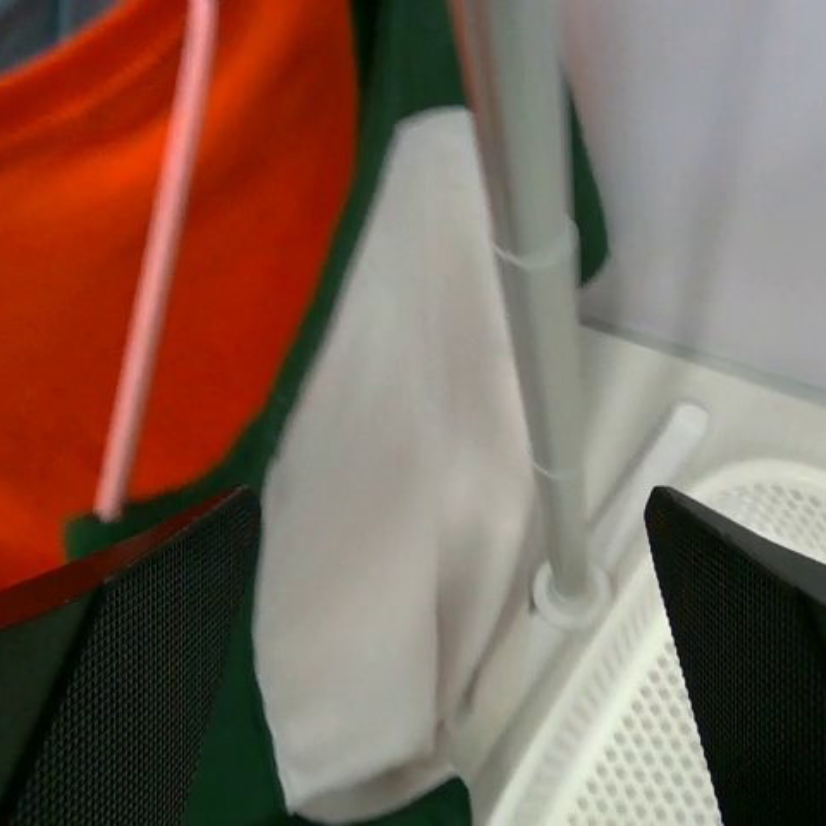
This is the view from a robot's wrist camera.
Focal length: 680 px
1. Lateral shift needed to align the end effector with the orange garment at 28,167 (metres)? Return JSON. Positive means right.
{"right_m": -0.142}
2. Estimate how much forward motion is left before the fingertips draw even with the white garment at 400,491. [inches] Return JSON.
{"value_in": 3.2}
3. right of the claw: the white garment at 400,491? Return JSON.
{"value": false}
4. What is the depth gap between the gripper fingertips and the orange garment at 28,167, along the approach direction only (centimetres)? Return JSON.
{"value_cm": 12.3}
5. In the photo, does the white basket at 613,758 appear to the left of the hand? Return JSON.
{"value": false}
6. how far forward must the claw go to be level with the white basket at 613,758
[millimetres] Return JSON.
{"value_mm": 24}
